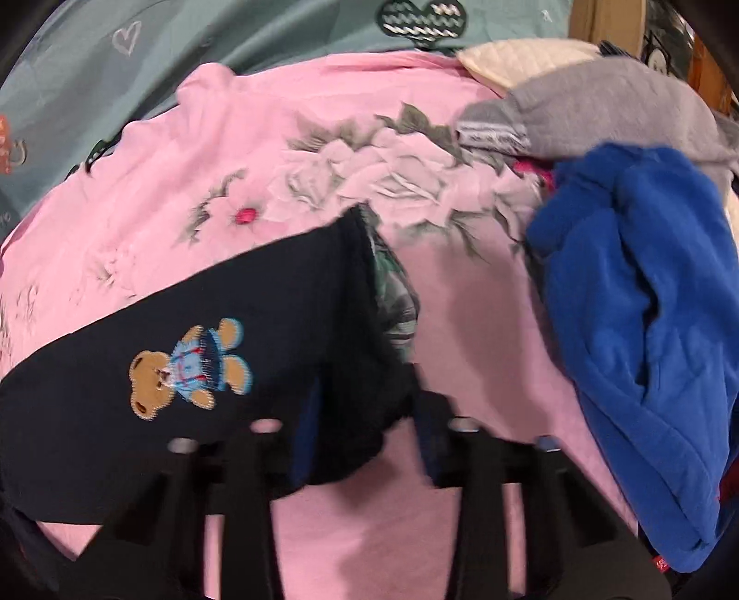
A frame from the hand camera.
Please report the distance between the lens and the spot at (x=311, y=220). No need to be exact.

Looks like 17 centimetres.

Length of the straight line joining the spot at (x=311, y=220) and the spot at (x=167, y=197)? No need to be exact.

Approximately 14 centimetres.

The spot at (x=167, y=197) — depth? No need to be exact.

It's roughly 18 centimetres from the lens.

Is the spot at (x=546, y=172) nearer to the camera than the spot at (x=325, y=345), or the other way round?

It's the spot at (x=325, y=345).

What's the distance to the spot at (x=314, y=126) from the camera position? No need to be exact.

Somewhere near 19 centimetres.

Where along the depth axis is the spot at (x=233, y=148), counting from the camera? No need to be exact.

The spot at (x=233, y=148) sits about 19 centimetres away.

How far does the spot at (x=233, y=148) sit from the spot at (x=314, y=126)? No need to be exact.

roughly 7 centimetres

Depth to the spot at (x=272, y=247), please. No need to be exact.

Close to 15 centimetres.

